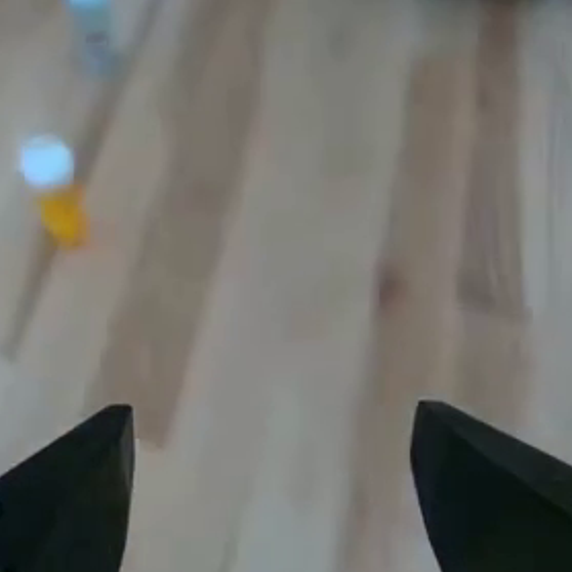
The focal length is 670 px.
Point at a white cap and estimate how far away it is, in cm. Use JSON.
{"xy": [44, 152], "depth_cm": 33.3}
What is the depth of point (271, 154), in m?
0.41
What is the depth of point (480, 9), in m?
0.47
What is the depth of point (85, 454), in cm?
8.5
